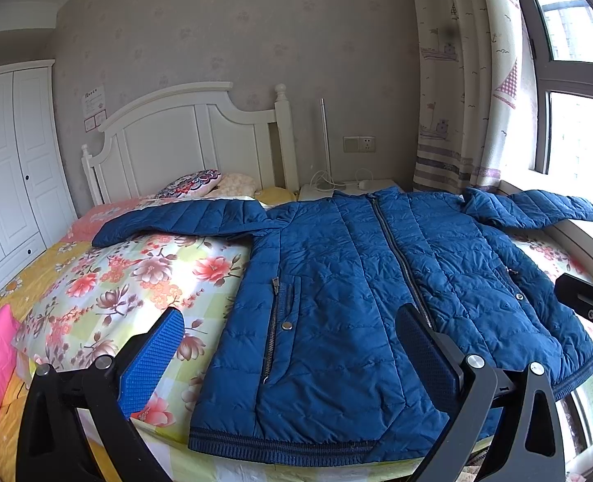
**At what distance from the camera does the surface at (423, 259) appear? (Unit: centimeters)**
Approx. 35.3 centimeters

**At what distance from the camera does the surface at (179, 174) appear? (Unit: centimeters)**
Approx. 127.6 centimeters

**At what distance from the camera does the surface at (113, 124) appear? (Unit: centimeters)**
Approx. 111.4 centimeters

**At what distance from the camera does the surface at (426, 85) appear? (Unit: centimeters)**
Approx. 83.1 centimeters

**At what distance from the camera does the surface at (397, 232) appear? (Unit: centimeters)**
Approx. 44.7 centimeters

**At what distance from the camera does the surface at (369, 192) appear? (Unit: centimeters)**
Approx. 111.7 centimeters

